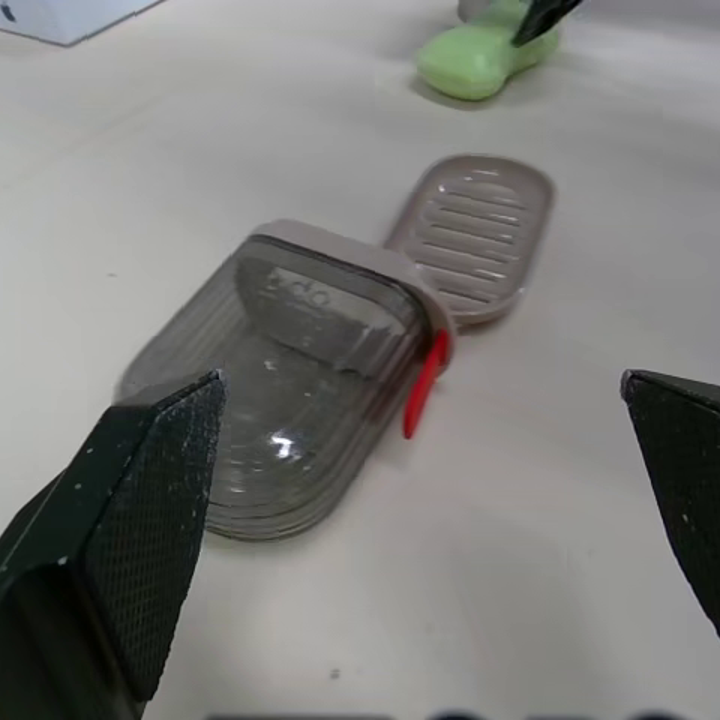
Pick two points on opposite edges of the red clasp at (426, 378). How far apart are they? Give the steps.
Physical span ≈ 3.3 cm
Opposite edges: (402, 434), (447, 333)
Span in the image = √((447 - 402)² + (434 - 333)²) = 111 px
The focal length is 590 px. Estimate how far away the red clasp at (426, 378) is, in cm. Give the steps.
Distance = focal length × physical span / span in the image = 590 × 3.3 / 111 = 17.5 cm
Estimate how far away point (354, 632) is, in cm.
13.6
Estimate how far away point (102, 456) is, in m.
0.067
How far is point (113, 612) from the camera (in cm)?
6.1
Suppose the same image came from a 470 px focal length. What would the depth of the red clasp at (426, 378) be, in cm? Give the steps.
Distance = focal length × physical span / span in the image = 470 × 3.3 / 111 = 14.0 cm
